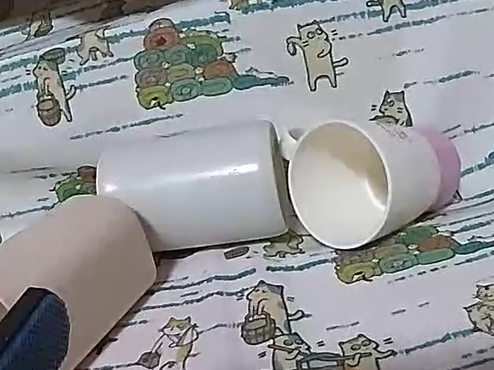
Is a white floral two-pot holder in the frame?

No

What gripper opening do I need for the tall white cup at column 196, row 183 in centimetres? If it isn't there, say 'not visible'.

Around 10.0 cm

depth from camera for the green cup at column 179, row 234
(Unit: centimetres)
If it isn't there, say 'not visible'.

not visible

Let me know the depth of the small white cup at column 360, row 183. (Unit: centimetres)
If it isn't there, say 'not visible'.

Around 36.2 cm

